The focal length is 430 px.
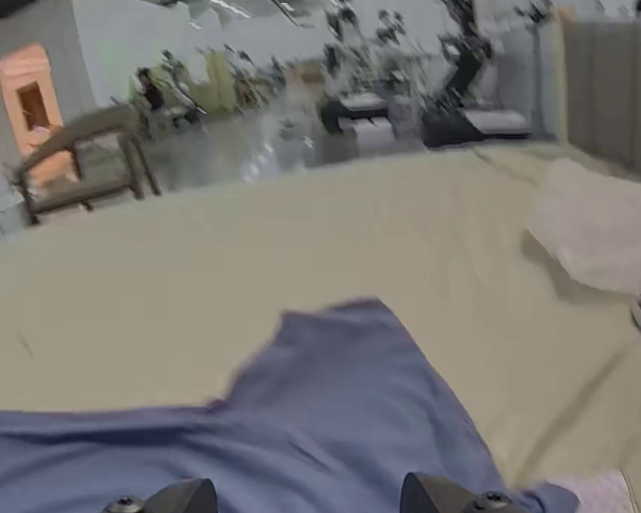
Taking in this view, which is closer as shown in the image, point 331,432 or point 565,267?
point 331,432

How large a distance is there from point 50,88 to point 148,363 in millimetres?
8117

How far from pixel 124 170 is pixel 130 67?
6.75m

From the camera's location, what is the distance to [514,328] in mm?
422

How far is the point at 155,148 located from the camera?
598.3cm

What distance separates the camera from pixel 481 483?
0.27 m

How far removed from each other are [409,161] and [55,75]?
7.68 metres

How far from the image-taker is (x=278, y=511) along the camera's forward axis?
27.4cm

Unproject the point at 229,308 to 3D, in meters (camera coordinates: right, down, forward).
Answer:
(-0.115, 0.065, 0.538)

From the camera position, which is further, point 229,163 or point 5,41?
point 5,41

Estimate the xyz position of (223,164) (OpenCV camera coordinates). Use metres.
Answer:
(-0.930, -0.905, 4.066)

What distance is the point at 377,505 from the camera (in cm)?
26.7

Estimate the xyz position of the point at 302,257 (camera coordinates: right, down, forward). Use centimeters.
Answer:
(-2.6, 0.1, 64.0)

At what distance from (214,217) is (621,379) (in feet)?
2.53

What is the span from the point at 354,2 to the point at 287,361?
4252mm

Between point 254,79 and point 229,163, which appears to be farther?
point 254,79

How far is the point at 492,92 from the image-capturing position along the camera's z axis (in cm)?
411.8

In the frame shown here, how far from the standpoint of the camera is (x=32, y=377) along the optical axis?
45.3 centimetres

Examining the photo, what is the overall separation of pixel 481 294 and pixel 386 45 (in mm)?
3936

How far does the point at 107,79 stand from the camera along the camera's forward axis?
21.713 feet

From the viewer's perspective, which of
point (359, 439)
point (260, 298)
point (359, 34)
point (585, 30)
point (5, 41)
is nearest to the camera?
point (359, 439)

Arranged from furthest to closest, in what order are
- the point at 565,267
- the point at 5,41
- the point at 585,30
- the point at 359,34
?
the point at 5,41, the point at 359,34, the point at 585,30, the point at 565,267

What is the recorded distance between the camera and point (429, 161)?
1030 millimetres
